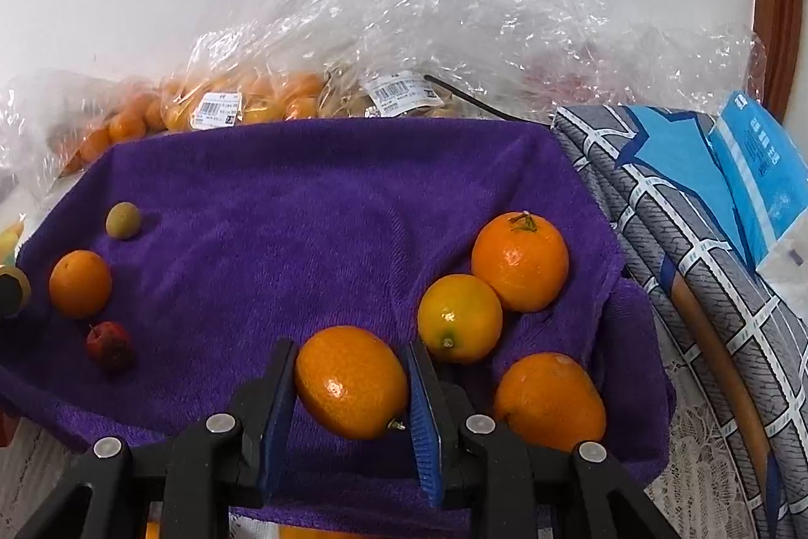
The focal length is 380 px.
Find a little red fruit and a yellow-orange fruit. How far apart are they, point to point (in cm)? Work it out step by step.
Little red fruit: at (110, 345), depth ~ 14.5 cm
Yellow-orange fruit: at (459, 319), depth ~ 12.7 cm
Offset in the image plane ~ 14.9 cm
Depth offset = 14.5 - 12.7 = 1.8 cm
Total distance = sqrt(offset in the image plane**2 + depth offset**2) = sqrt(14.9**2 + 1.8**2) = 15.0 cm
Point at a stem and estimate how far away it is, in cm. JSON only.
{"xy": [524, 224], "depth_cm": 14.3}
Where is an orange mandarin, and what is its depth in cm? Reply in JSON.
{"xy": [351, 382], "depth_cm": 9.8}
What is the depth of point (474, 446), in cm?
7.1
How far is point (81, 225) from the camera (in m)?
0.22
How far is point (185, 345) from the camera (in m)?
0.16
